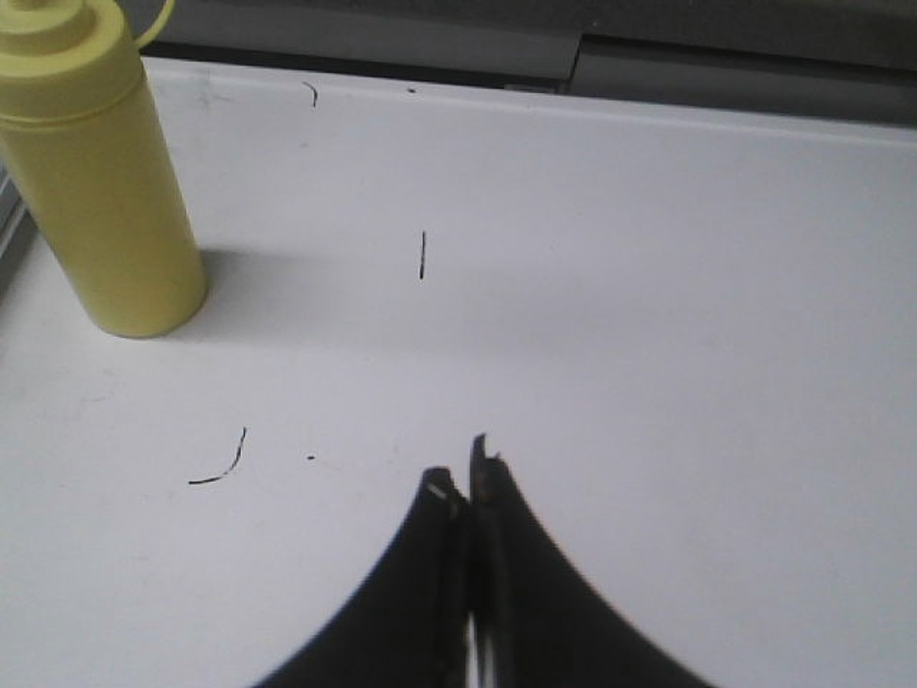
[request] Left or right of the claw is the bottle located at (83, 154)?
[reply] left
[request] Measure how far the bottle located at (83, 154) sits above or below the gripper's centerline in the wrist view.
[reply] Move 3.7 centimeters up.
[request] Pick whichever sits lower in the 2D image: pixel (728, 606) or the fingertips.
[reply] In the 2D image, pixel (728, 606) appears lower than the fingertips.
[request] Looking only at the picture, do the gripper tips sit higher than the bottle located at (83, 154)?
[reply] No.
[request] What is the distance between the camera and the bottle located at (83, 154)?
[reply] That's 27.3 centimeters.
